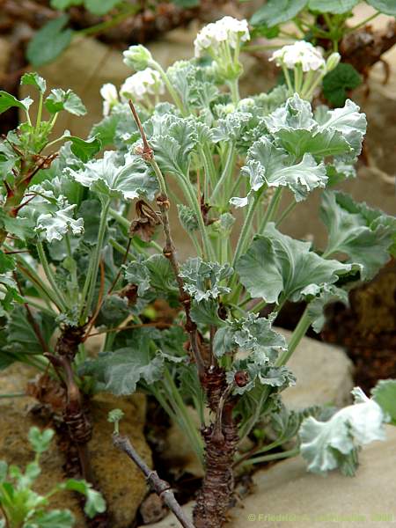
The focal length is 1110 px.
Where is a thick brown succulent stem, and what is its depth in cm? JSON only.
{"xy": [74, 396], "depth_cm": 71.5}
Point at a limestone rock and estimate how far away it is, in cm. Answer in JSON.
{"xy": [319, 375], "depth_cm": 89.6}
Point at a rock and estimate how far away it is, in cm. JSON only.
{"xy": [113, 460], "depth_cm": 76.6}
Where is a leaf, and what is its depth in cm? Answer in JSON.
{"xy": [285, 268], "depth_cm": 69.7}
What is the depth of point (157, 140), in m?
0.66
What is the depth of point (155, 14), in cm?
115.9
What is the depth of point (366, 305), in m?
1.01
